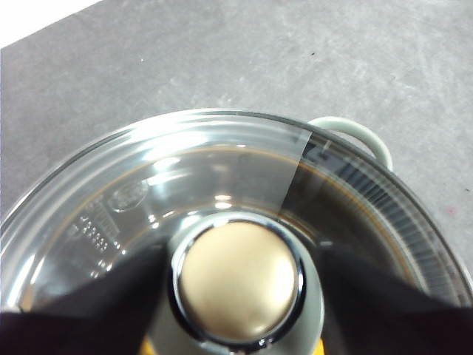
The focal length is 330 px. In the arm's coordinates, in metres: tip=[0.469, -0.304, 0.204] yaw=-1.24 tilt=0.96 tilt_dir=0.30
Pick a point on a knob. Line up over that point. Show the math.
Knob: at (240, 281)
Spot straight below the gripper: (241, 245)
Offset right in the picture ≈ -0.001 m
Offset up in the picture ≈ -0.018 m
Picture right, in the arm's axes = (cos(yaw), sin(yaw)) = (cos(-1.24), sin(-1.24)) = (0.325, -0.946)
Picture up, in the arm's axes = (-sin(yaw), cos(yaw)) = (0.946, 0.325)
Move = offset right × picture right + offset up × picture up = -0.001 × (0.325, -0.946) + (-0.018) × (0.946, 0.325) = (-0.017, -0.005) m
Target = tip + move = (0.469, -0.304) + (-0.017, -0.005) = (0.452, -0.309) m
Length of the move = √((-0.017)² + (-0.005)²) = 0.018 m
Lined up before the move (within 0.02 m)? 0.018 < 0.02, so yes
